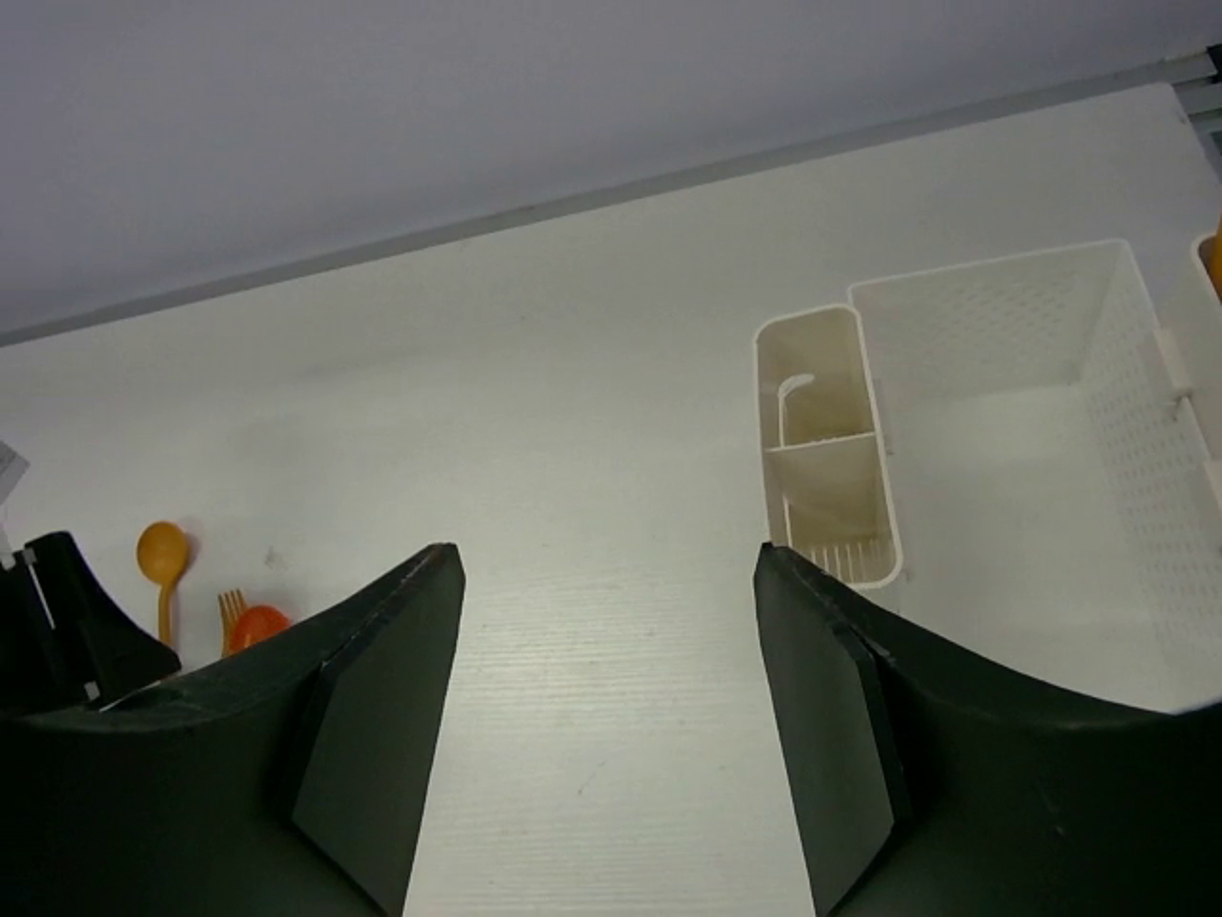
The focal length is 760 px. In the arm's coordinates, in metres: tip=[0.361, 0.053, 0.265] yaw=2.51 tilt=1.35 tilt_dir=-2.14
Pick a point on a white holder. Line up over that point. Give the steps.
White holder: pixel (825, 449)
Spot straight below the gripper: (765, 738)
Gap right in the picture ≈ 0.047 m
Gap up in the picture ≈ 0.086 m
Picture right, in the arm's axes = (cos(yaw), sin(yaw)) = (cos(2.51), sin(2.51)) = (-0.807, 0.590)
Picture up, in the arm's axes = (-sin(yaw), cos(yaw)) = (-0.590, -0.807)
Move = gap right × picture right + gap up × picture up = 0.047 × (-0.807, 0.590) + 0.086 × (-0.590, -0.807) = (-0.089, -0.042) m
Goal = tip + move = (0.361, 0.053) + (-0.089, -0.042) = (0.272, 0.011) m
Length of the move = √((-0.089)² + (-0.042)²) = 0.098 m
Lined up before the move (within 0.02 m)? 0.098 ≥ 0.02, so no
